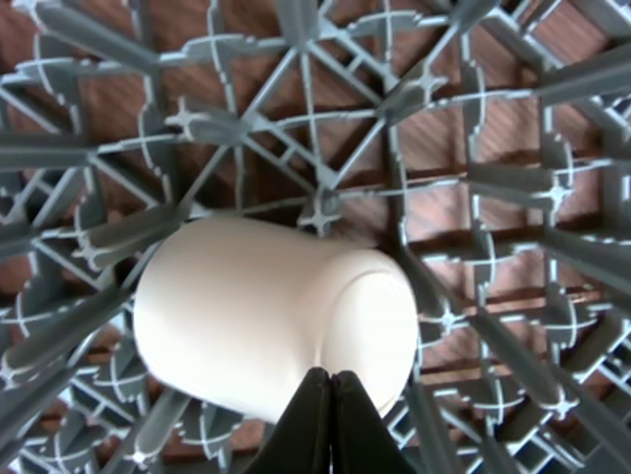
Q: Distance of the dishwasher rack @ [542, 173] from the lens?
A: Its depth is about 134 millimetres.
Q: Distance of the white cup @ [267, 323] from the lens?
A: Its depth is about 135 millimetres.
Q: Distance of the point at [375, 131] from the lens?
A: Its depth is about 201 millimetres.
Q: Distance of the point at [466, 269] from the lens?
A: Its depth is about 222 millimetres.
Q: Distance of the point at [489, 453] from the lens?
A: Its depth is about 223 millimetres.
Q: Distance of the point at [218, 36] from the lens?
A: Its depth is about 179 millimetres.
